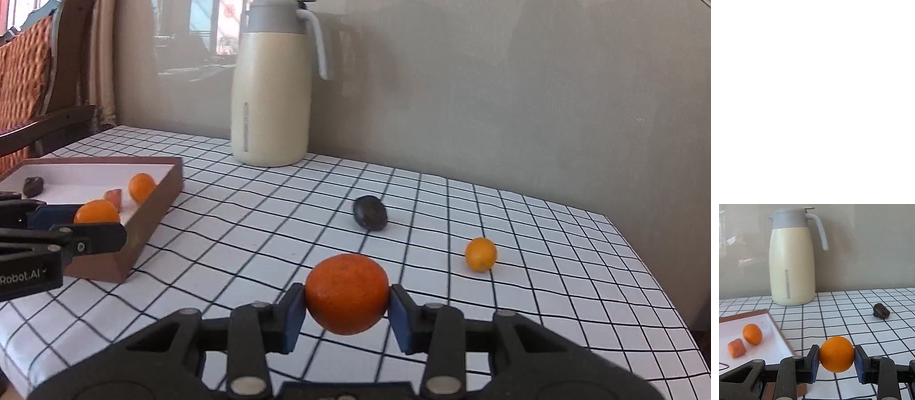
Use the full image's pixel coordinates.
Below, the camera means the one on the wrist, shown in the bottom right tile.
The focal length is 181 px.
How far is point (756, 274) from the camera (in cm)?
57.9
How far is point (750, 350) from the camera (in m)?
0.293
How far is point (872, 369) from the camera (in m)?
0.101
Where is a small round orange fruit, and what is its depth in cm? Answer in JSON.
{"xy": [836, 353], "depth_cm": 13.5}
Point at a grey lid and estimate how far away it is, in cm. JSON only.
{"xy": [790, 219], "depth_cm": 42.0}
